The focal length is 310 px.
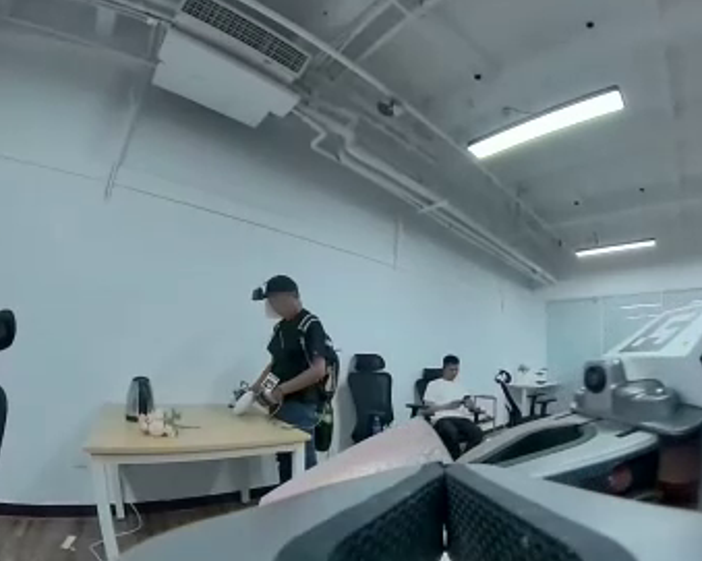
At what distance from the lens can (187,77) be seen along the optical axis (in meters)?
1.939

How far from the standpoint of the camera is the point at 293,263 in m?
2.702

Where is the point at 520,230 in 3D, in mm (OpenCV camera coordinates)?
(2717, -868, 4575)

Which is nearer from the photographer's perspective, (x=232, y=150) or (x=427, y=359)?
(x=232, y=150)

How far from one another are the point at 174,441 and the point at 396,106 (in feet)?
7.504

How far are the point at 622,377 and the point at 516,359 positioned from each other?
5.316m

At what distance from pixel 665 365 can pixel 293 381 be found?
1916mm

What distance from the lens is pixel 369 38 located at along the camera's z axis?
2.130m

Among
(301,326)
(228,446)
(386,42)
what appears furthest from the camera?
(386,42)

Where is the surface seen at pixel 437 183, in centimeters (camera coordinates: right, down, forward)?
(96.4, -114.8, 346.8)

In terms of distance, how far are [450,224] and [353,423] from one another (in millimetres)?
2437

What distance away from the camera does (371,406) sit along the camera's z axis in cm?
274.3

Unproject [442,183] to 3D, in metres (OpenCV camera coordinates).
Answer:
(1.027, -1.167, 3.512)

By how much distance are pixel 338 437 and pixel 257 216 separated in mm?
2030

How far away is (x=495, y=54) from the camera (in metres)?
2.116

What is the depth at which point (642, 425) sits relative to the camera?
98mm

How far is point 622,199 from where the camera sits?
3392mm

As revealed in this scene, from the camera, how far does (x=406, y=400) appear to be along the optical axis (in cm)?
316.9

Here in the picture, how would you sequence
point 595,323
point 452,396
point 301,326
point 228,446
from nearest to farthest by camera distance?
1. point 228,446
2. point 301,326
3. point 452,396
4. point 595,323

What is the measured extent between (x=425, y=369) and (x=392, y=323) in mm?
687

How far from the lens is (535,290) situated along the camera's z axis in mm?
5176

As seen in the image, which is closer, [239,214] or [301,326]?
[301,326]
